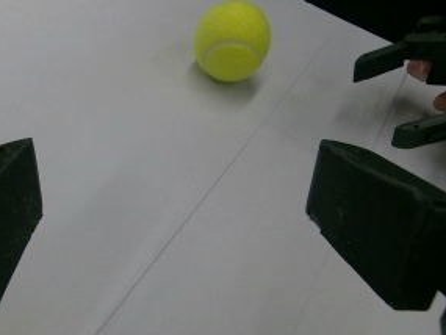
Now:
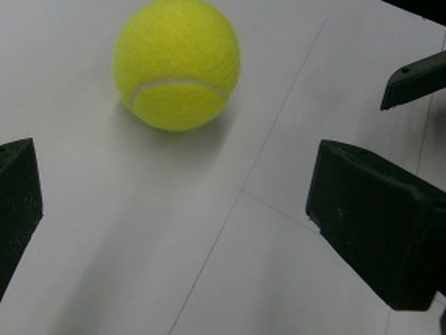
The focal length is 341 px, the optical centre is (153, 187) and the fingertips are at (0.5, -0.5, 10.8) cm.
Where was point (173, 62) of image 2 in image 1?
[233, 31]
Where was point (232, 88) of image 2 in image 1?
[265, 54]
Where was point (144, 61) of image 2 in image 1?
[217, 30]
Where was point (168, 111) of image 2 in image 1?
[225, 63]
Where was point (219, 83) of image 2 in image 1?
[258, 48]
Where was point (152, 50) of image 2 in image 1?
[222, 24]
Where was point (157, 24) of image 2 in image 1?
[226, 11]
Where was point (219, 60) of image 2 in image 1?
[259, 34]
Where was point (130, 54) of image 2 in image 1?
[209, 26]
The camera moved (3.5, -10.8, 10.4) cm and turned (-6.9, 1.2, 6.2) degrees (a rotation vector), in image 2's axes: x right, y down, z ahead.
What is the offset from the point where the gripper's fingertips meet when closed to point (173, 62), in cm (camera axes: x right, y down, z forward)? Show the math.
Match in image 1: (233, 31)
Lens distortion: small
Without the rotation = (233, 31) rotated by (6.9, -1.2, -6.2) degrees = (210, -29)
Parallax in y = -29 - 62 = -91 px
Pixels from centre = -29 - 187 = -216 px
Depth = (focal length * move down - pixels from centre * move ahead) / parallax = (341 * (-10.8) - (-216) * 10.4) / (-91) = (-3682.8 - (-2246.4)) / (-91) = -1436.4 / (-91) = 15.8 cm
Right of the camera = (x - centre x) * depth / focal length = (173 - 153) * 15.8 / 341 = 0.9 cm
Down from the camera = (y - centre y) * depth / focal length = (62 - 187) * 15.8 / 341 = -5.8 cm
From the fingertips = (right, down, depth) - fingertips = (0.9, -5.8, 15.8) - (0.5, -0.5, 10.8) = (0.4, -5.3, 5.0) cm
Is that point where the fingertips would close? no
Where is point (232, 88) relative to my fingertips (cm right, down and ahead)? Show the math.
Match in image 1: (265, 54)
Lens distortion: small
Without the rotation = (265, 54) rotated by (6.9, -1.2, -6.2) degrees = (245, -7)
Parallax in y = -7 - 88 = -95 px
Pixels from centre = -7 - 187 = -194 px
Depth = (focal length * move down - pixels from centre * move ahead) / parallax = (341 * (-10.8) - (-194) * 10.4) / (-95) = (-3682.8 - (-2017.6)) / (-95) = -1665.2 / (-95) = 17.5 cm
Right of the camera = (x - centre x) * depth / focal length = (232 - 153) * 17.5 / 341 = 4.1 cm
Down from the camera = (y - centre y) * depth / focal length = (88 - 187) * 17.5 / 341 = -5.1 cm
From the fingertips = (right, down, depth) - fingertips = (4.1, -5.1, 17.5) - (0.5, -0.5, 10.8) = (3.6, -4.6, 6.7) cm
Is that point where the fingertips would close? no
